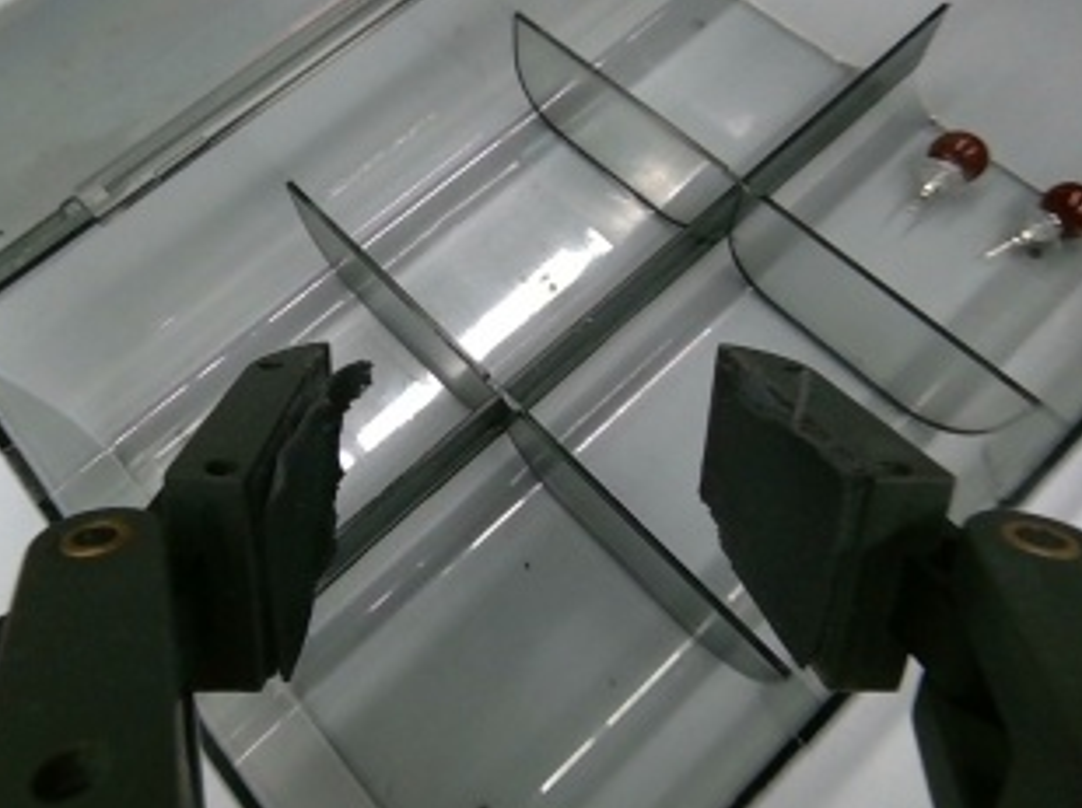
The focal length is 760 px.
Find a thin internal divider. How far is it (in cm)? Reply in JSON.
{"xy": [723, 631], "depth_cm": 11.5}
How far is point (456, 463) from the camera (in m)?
0.131
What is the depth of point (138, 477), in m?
0.148
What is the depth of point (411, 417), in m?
0.149
